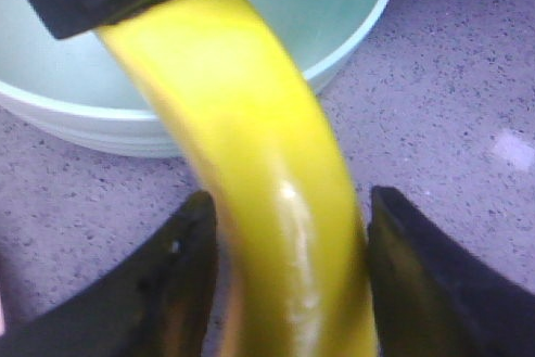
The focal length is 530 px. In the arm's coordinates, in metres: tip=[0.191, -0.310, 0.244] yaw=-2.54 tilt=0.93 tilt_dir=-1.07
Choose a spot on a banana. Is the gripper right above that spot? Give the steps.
Banana: at (216, 74)
Going straight down, the gripper lands at: (288, 253)
Gap right in the picture ≈ -0.020 m
Gap up in the picture ≈ 0.034 m
Picture right, in the arm's axes = (cos(yaw), sin(yaw)) = (cos(-2.54), sin(-2.54)) = (-0.824, -0.566)
Picture up, in the arm's axes = (-sin(yaw), cos(yaw)) = (0.566, -0.824)
Move = gap right × picture right + gap up × picture up = -0.020 × (-0.824, -0.566) + 0.034 × (0.566, -0.824) = (0.036, -0.017) m
Target = tip + move = (0.191, -0.310) + (0.036, -0.017) = (0.227, -0.327) m
Distance to move = √(0.036² + (-0.017)²) = 0.040 m
Lined up (within 0.02 m)? 0.040 ≥ 0.02, so no
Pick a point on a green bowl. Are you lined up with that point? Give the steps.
Green bowl: at (322, 2)
Going straight down, the gripper lands at: (288, 253)
Gap right in the picture ≈ 0.030 m
Gap up in the picture ≈ 0.161 m
Picture right, in the arm's axes = (cos(yaw), sin(yaw)) = (cos(-2.54), sin(-2.54)) = (-0.824, -0.566)
Picture up, in the arm's axes = (-sin(yaw), cos(yaw)) = (0.566, -0.824)
Move = gap right × picture right + gap up × picture up = 0.030 × (-0.824, -0.566) + 0.161 × (0.566, -0.824) = (0.066, -0.150) m
Target = tip + move = (0.191, -0.310) + (0.066, -0.150) = (0.257, -0.460) m
Distance to move = √(0.066² + (-0.150)²) = 0.164 m
Lined up (within 0.02 m)? 0.164 ≥ 0.02, so no
